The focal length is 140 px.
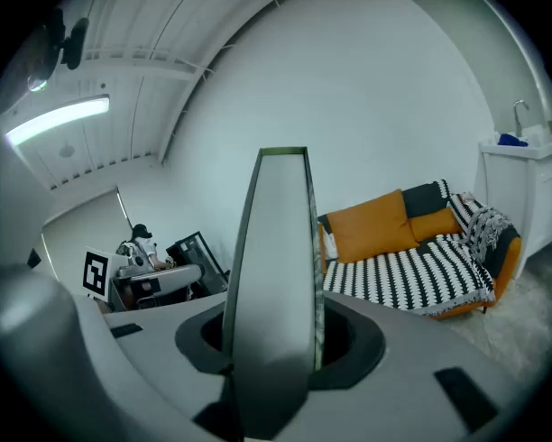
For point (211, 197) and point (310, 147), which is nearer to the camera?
point (310, 147)

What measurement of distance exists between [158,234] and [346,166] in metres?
2.791

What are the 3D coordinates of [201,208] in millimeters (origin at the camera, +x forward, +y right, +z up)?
(2151, -1260, 208)

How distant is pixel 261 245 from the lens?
0.092 m

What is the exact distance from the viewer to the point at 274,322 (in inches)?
2.72

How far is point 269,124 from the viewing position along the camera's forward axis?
3.466 feet

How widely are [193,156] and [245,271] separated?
2.299m

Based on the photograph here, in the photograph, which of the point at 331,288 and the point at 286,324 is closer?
the point at 286,324

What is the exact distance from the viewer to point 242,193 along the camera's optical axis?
1528mm

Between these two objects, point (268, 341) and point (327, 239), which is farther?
point (327, 239)

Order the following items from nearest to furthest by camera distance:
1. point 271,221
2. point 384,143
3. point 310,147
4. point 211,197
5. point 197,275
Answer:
point 271,221, point 197,275, point 384,143, point 310,147, point 211,197

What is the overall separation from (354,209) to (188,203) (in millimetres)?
2663

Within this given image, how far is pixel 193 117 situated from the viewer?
4.877 feet

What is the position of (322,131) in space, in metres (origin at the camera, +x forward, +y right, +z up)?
(0.872, 0.339, 0.663)

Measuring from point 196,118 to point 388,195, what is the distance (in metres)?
2.321

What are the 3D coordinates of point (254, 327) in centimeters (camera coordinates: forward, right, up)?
(6.7, -1.3, -6.2)

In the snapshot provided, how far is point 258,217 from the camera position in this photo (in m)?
0.100

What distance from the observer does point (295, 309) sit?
7.2 centimetres

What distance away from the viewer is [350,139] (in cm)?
79.9

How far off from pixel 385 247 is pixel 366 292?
30.8cm

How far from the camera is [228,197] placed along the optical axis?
168.2cm

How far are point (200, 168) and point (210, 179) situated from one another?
0.272 meters

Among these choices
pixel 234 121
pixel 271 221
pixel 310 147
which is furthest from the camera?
pixel 234 121
